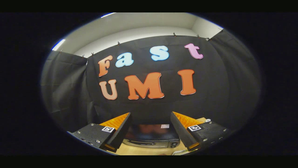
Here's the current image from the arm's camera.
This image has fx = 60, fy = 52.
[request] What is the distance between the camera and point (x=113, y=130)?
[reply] 6.1 centimeters
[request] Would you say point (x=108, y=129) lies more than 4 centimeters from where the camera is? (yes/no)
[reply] Yes
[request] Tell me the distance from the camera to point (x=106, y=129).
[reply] 5.8 centimeters
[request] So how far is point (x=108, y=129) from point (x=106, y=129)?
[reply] 0.3 centimeters
